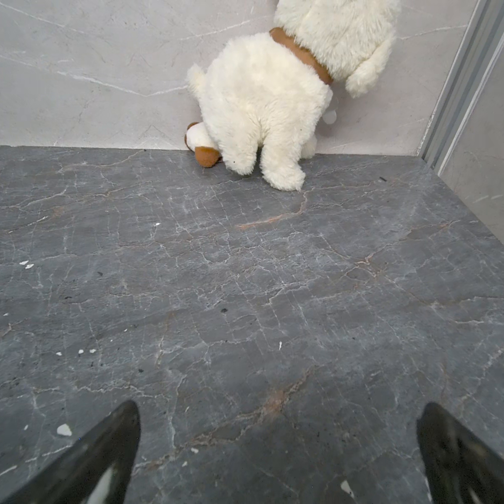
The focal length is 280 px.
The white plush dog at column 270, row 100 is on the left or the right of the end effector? left
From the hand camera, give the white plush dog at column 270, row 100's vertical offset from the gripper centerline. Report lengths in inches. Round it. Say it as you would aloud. up by three inches
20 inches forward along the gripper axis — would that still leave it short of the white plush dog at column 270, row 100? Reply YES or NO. NO
